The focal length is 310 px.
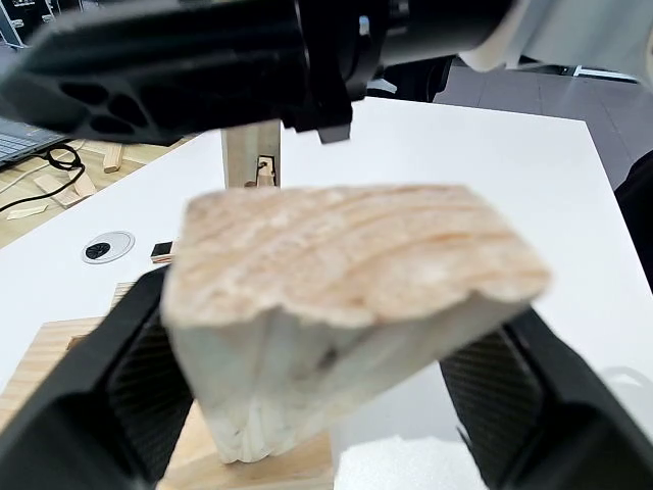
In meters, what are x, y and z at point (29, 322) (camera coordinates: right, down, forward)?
(-0.288, 0.068, 0.300)

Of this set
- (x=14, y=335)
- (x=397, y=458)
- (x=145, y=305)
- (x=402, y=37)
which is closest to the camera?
(x=145, y=305)

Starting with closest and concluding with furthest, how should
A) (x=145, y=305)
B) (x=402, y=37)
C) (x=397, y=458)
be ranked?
(x=145, y=305) < (x=402, y=37) < (x=397, y=458)

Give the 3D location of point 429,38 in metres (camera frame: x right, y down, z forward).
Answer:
(0.034, -0.070, 0.101)

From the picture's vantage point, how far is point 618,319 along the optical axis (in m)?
0.29

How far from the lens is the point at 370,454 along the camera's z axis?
216 mm

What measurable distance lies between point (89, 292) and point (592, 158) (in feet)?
2.48

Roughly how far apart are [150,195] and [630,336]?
591 millimetres

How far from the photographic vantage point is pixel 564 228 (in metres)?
0.39

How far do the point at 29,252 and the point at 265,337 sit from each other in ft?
1.54

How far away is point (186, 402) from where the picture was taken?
72 mm

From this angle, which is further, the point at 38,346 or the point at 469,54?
the point at 38,346

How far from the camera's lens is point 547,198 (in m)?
0.44

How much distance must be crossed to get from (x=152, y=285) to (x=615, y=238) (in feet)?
1.63

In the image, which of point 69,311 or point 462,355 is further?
point 69,311

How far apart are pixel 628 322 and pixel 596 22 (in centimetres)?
31.1

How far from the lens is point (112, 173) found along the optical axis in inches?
21.14

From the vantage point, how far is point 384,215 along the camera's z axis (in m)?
0.07

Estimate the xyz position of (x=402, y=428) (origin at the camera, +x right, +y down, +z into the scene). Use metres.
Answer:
(0.058, 0.129, 0.228)

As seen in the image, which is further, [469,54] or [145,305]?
[469,54]

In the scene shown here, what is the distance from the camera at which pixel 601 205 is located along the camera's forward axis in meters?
0.42

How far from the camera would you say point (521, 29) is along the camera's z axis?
0.321ft

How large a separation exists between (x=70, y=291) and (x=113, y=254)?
60 millimetres
